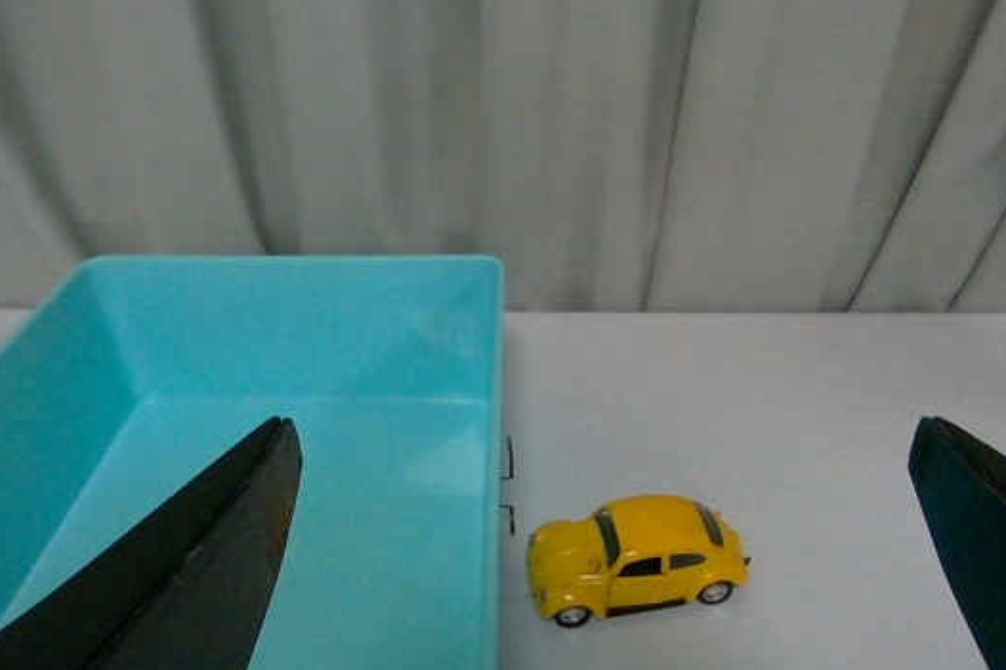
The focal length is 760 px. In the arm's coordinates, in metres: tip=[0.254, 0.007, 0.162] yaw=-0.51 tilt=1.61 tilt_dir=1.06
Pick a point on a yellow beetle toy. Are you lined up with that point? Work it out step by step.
Yellow beetle toy: pixel (636, 558)
Going straight down, the gripper lands: below the picture
Error right in the picture ≈ 0.047 m
Error up in the picture ≈ 0.162 m
Picture right, in the arm's axes = (cos(yaw), sin(yaw)) = (cos(-0.51), sin(-0.51)) = (0.873, -0.488)
Picture up, in the arm's axes = (-sin(yaw), cos(yaw)) = (0.488, 0.873)
Move = error right * picture right + error up * picture up = 0.047 * (0.873, -0.488) + 0.162 * (0.488, 0.873) = (0.120, 0.118) m
New position = tip + move = (0.254, 0.007) + (0.120, 0.118) = (0.374, 0.125) m
Length of the move = sqrt(0.120^2 + 0.118^2) = 0.168 m
Lined up (within 0.02 m)? 0.168 >= 0.02, so no
